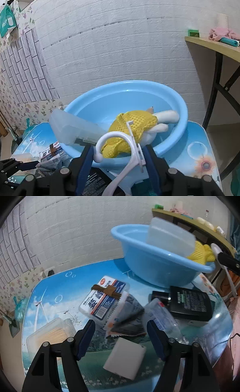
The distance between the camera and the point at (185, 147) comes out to 0.225 metres.
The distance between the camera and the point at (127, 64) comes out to 0.693 metres.
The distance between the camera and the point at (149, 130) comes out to 0.156 metres.
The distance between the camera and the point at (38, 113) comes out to 1.019 metres.
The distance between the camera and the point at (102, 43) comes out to 0.648 metres.
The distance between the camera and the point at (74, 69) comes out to 0.748 metres.
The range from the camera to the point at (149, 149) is 0.103 metres.
